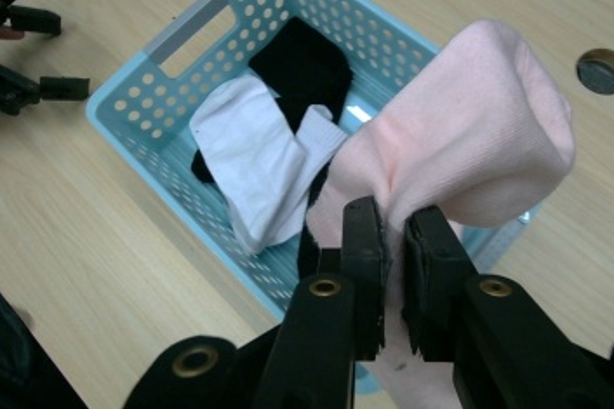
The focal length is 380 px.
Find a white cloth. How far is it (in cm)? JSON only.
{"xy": [265, 160], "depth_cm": 31.1}
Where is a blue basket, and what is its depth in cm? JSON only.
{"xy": [143, 105], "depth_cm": 31.1}
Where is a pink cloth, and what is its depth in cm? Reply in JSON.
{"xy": [465, 147], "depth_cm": 9.5}
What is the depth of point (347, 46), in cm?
34.7
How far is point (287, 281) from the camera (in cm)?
30.9
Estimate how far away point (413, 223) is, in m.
0.10
